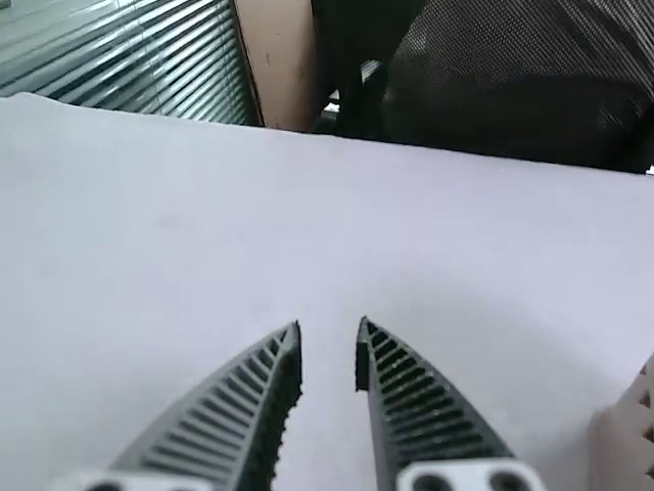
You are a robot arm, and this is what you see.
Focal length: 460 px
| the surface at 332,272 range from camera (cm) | 28.3 |
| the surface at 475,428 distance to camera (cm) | 8.6 |
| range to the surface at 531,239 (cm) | 29.3 |
